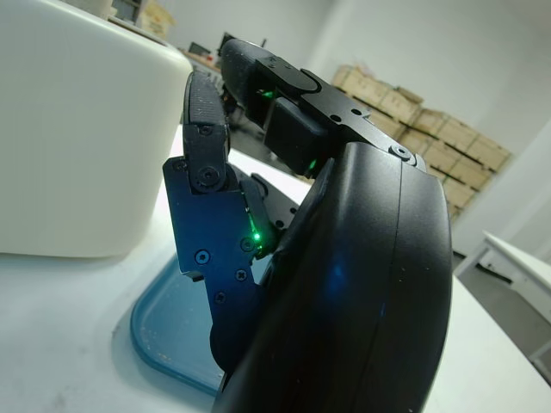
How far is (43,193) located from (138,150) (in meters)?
0.070

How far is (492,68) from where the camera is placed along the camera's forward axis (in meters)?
2.921

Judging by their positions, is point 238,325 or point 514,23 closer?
point 238,325

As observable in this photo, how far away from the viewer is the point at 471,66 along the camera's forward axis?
9.703 feet

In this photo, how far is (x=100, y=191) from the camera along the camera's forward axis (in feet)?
0.619

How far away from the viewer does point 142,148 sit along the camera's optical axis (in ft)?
0.596

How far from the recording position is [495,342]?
0.445 meters

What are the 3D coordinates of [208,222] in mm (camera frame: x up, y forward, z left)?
(-6, 76, 17)

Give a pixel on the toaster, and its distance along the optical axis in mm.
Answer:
[77,128], 159 mm

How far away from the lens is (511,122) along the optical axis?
9.657 ft

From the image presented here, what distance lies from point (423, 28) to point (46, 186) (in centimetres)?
384.1

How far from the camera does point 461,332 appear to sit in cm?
42.4

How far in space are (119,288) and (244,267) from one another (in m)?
0.191

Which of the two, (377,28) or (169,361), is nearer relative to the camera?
(169,361)

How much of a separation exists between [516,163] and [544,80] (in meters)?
0.945

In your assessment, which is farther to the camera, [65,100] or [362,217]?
[65,100]

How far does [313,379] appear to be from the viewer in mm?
50

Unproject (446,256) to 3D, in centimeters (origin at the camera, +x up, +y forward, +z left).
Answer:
(-1.3, 6.3, -4.4)
